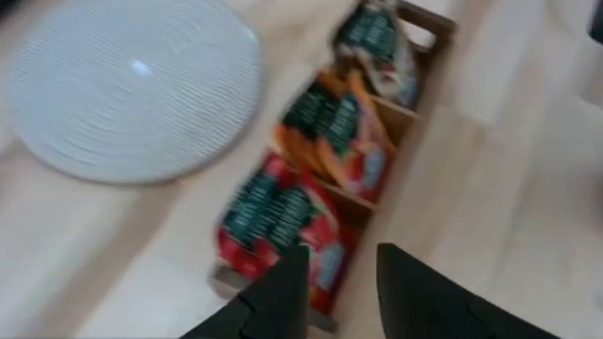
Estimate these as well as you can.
Which of point (268, 277) or point (579, 82) is the shorter distance from the camera?
(1) point (579, 82) (2) point (268, 277)
=> (2)
Point (525, 131) or point (341, 278), farther from camera?
(1) point (525, 131) (2) point (341, 278)
=> (1)
is point (133, 325) more distant from the lens than point (540, 130)
(1) No (2) Yes
=> (1)
Range to point (222, 333)?
(1) 0.03 metres (2) 0.06 metres
=> (2)
